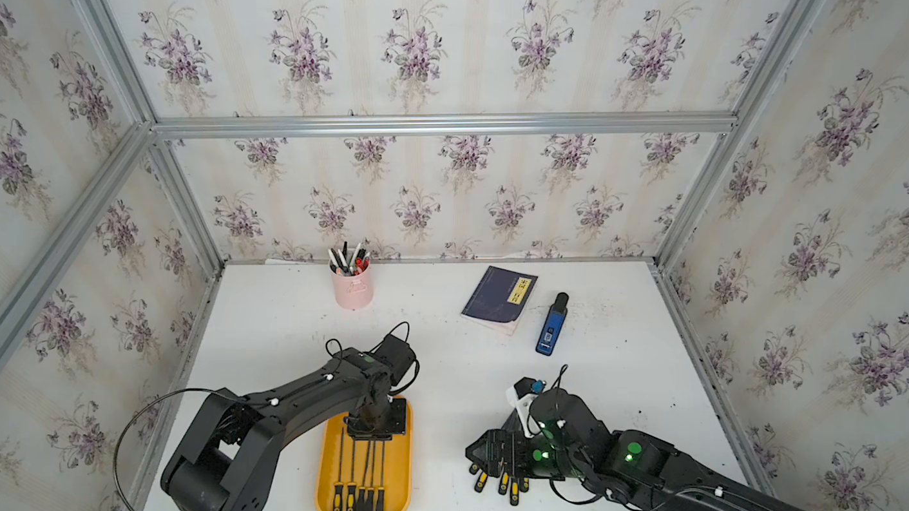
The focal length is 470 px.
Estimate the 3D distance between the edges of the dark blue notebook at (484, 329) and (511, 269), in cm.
19.4
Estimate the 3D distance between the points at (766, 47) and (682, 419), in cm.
72.2
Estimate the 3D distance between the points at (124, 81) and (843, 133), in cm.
124.4
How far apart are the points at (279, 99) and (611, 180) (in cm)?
75.7
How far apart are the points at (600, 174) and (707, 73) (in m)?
0.27
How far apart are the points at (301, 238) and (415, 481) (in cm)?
67.8
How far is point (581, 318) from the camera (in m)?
1.12
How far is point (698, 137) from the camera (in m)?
1.02
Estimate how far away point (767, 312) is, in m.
0.93
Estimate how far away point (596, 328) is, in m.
1.11
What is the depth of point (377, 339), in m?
0.77
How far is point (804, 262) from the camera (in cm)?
84.2
